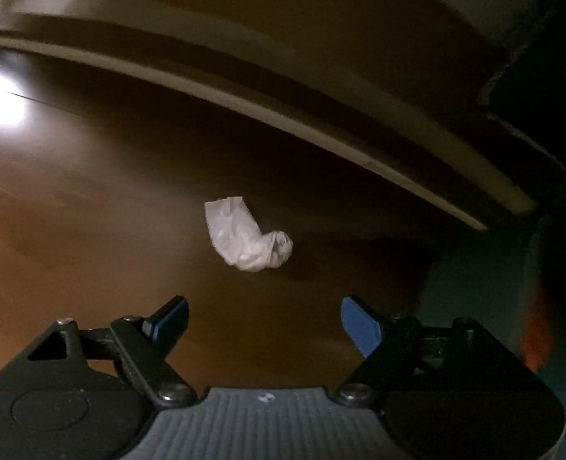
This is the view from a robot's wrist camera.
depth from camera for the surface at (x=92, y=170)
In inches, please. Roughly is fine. Roughly 14 inches.
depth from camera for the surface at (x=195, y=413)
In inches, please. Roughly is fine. Roughly 2 inches.
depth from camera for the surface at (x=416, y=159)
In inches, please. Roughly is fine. Roughly 15 inches.
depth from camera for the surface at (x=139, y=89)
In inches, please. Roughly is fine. Roughly 15 inches.
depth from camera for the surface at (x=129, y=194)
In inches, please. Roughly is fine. Roughly 14 inches.
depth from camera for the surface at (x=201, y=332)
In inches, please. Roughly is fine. Roughly 14 inches.
